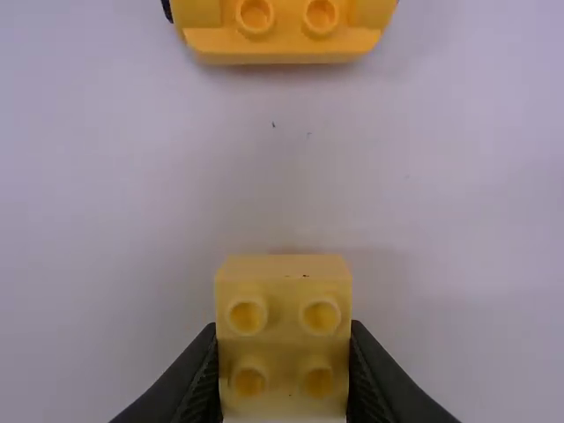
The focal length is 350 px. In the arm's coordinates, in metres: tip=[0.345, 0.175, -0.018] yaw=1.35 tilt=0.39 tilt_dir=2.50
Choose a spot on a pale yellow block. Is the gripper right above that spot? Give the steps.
Pale yellow block: at (284, 353)
Going straight down, the gripper lands at: (285, 342)
Offset right in the picture ≈ -0.002 m
Offset up in the picture ≈ 0.005 m (measured in the arm's xy plane; from this camera angle, the point appears below the landing spot)
Picture right, in the arm's axes = (cos(yaw), sin(yaw)) = (cos(1.35), sin(1.35)) = (0.219, 0.976)
Picture up, in the arm's axes = (-sin(yaw), cos(yaw)) = (-0.976, 0.219)
Move = offset right × picture right + offset up × picture up = -0.002 × (0.219, 0.976) + 0.005 × (-0.976, 0.219) = (-0.005, -0.001) m
New position = tip + move = (0.345, 0.175) + (-0.005, -0.001) = (0.340, 0.174) m
Length of the move = √((-0.005)² + (-0.001)²) = 0.005 m
Lined up (within 0.02 m)? 0.005 < 0.02, so yes
